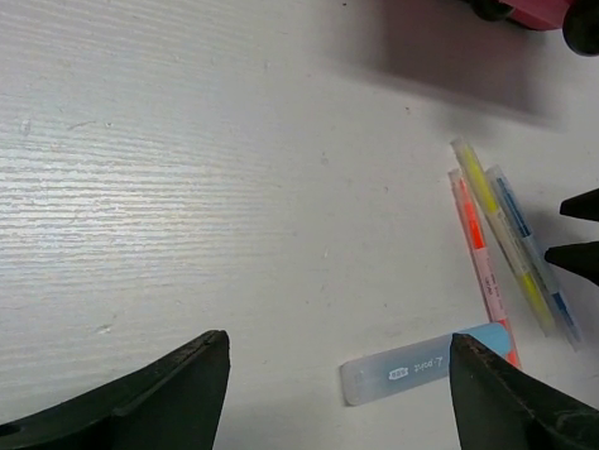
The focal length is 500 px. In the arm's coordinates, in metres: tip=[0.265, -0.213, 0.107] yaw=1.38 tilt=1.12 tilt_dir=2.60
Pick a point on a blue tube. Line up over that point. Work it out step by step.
Blue tube: pixel (396, 373)
Spot straight below the gripper: (223, 345)
Gap right in the picture ≈ 0.089 m
Gap up in the picture ≈ -0.014 m
Picture right, in the arm's axes = (cos(yaw), sin(yaw)) = (cos(1.38), sin(1.38)) = (0.190, 0.982)
Picture up, in the arm's axes = (-sin(yaw), cos(yaw)) = (-0.982, 0.190)
Move = gap right × picture right + gap up × picture up = 0.089 × (0.190, 0.982) + (-0.014) × (-0.982, 0.190) = (0.031, 0.085) m
New position = tip + move = (0.265, -0.213) + (0.031, 0.085) = (0.296, -0.128) m
Distance to move = √(0.031² + 0.085²) = 0.090 m
Lined up before the move (within 0.02 m)? 0.090 ≥ 0.02, so no
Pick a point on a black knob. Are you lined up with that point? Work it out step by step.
Black knob: pixel (598, 18)
Spot straight below the gripper: (223, 345)
Gap right in the picture ≈ 0.139 m
Gap up in the picture ≈ 0.155 m
Picture right, in the arm's axes = (cos(yaw), sin(yaw)) = (cos(1.38), sin(1.38)) = (0.190, 0.982)
Picture up, in the arm's axes = (-sin(yaw), cos(yaw)) = (-0.982, 0.190)
Move = gap right × picture right + gap up × picture up = 0.139 × (0.190, 0.982) + 0.155 × (-0.982, 0.190) = (-0.126, 0.166) m
New position = tip + move = (0.265, -0.213) + (-0.126, 0.166) = (0.139, -0.047) m
Distance to move = √((-0.126)² + 0.166²) = 0.208 m
Lined up (within 0.02 m)? 0.208 ≥ 0.02, so no
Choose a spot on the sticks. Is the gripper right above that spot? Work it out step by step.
Sticks: pixel (503, 239)
Spot straight below the gripper: (223, 345)
Gap right in the picture ≈ 0.187 m
Gap up in the picture ≈ 0.071 m
Picture right, in the arm's axes = (cos(yaw), sin(yaw)) = (cos(1.38), sin(1.38)) = (0.190, 0.982)
Picture up, in the arm's axes = (-sin(yaw), cos(yaw)) = (-0.982, 0.190)
Move = gap right × picture right + gap up × picture up = 0.187 × (0.190, 0.982) + 0.071 × (-0.982, 0.190) = (-0.034, 0.197) m
New position = tip + move = (0.265, -0.213) + (-0.034, 0.197) = (0.231, -0.016) m
Distance to move = √((-0.034)² + 0.197²) = 0.200 m
Lined up (within 0.02 m)? 0.200 ≥ 0.02, so no
